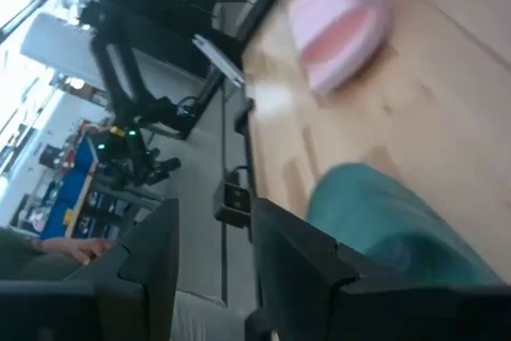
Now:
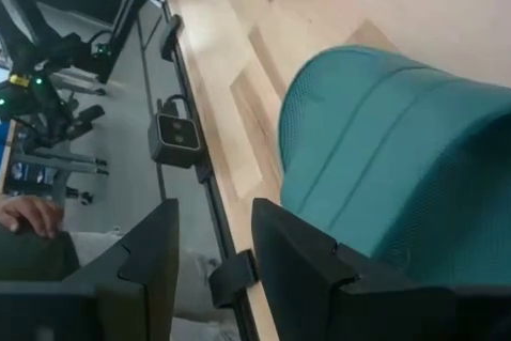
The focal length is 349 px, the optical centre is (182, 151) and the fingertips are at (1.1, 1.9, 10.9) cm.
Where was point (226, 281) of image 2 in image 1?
[255, 324]
